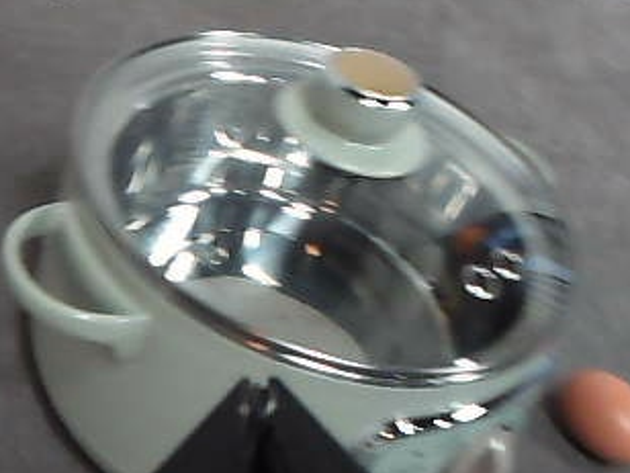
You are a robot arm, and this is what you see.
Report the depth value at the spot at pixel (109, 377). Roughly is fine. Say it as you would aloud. thirty-eight centimetres
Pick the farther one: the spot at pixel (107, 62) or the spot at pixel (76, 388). the spot at pixel (107, 62)
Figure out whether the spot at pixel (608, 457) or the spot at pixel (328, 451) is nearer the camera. the spot at pixel (328, 451)
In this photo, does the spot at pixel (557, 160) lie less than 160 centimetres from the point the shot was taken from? yes
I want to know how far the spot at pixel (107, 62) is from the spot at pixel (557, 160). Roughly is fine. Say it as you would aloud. thirty-seven centimetres
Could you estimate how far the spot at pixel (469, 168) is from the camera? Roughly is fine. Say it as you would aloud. fifty centimetres
